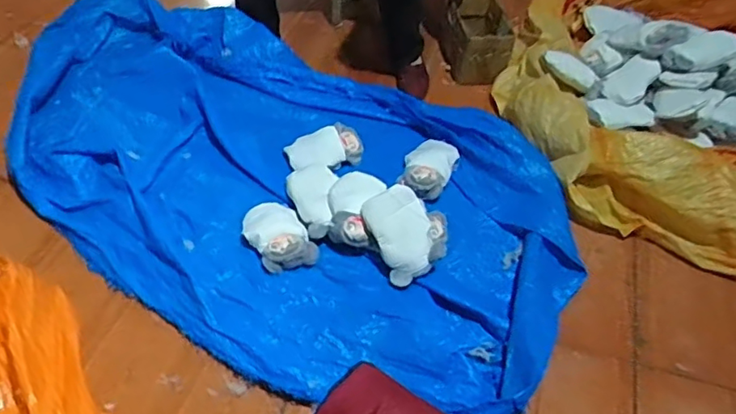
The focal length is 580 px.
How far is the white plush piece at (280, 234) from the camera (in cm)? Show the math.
Edges: (258, 204), (299, 266)
Real span ≈ 16.2 cm
Span in pixels = √((299 − 258)² + (266 − 204)²) = 74 px
Distance = focal length × real span ÷ span in pixels = 580 × 16.2 ÷ 74 = 127.0 cm
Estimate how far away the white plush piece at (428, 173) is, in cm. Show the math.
Edges: (444, 141), (418, 197)
Real span ≈ 15.1 cm
Span in pixels = √((444 − 418)² + (197 − 141)²) = 62 px
Distance = focal length × real span ÷ span in pixels = 580 × 15.1 ÷ 62 = 141.3 cm
